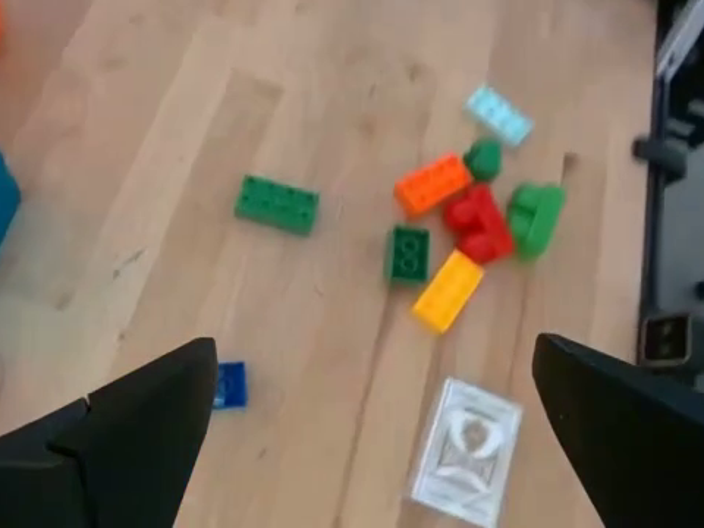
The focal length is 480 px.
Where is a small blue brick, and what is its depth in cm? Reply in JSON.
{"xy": [231, 385], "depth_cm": 33.4}
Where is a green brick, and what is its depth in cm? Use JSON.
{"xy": [277, 203], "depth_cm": 38.3}
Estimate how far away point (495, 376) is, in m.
0.391
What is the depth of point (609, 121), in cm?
48.9
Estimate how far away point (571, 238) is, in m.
0.441
